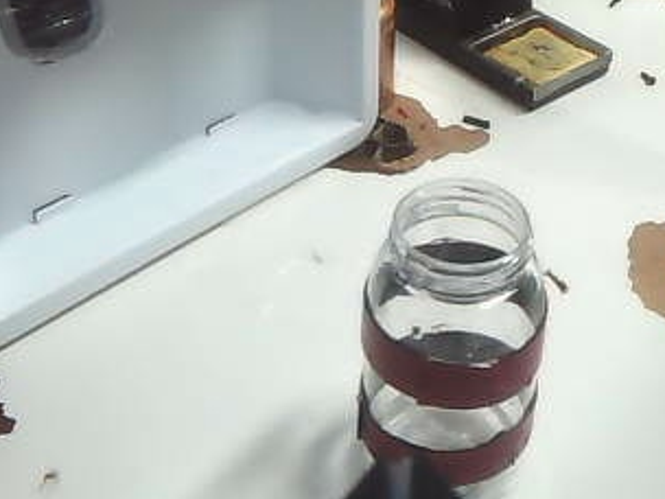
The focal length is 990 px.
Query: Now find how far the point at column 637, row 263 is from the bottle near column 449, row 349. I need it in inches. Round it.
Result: 8 inches
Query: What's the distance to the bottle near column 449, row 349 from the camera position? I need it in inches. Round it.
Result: 12 inches
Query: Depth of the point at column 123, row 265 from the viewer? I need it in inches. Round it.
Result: 18 inches
